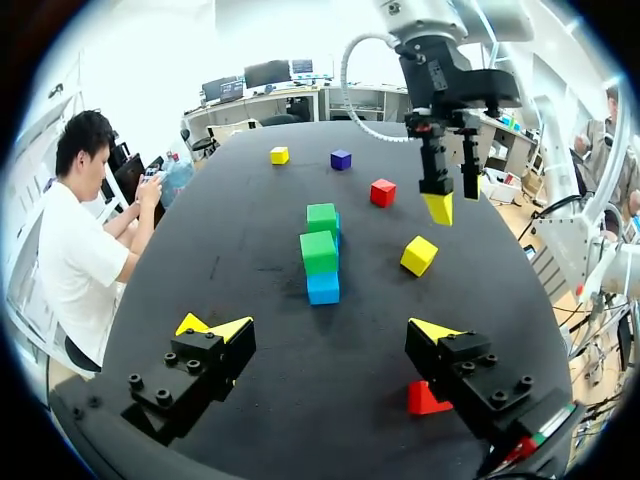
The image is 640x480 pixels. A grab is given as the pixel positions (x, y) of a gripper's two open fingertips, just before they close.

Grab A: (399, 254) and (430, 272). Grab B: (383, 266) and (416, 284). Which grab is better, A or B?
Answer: A

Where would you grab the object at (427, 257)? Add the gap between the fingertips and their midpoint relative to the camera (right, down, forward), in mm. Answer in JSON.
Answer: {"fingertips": [[399, 247], [434, 275]], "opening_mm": 58, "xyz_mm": [107, 20, 245]}

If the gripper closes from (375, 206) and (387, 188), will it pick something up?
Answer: Yes

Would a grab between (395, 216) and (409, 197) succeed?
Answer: No

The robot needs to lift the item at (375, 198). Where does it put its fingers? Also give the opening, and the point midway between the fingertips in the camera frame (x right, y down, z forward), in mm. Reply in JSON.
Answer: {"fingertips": [[369, 190], [395, 204]], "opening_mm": 53, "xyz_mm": [86, -78, 333]}

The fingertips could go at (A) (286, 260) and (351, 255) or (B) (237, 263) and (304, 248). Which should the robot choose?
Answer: A

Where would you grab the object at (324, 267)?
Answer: [[295, 274], [346, 267]]

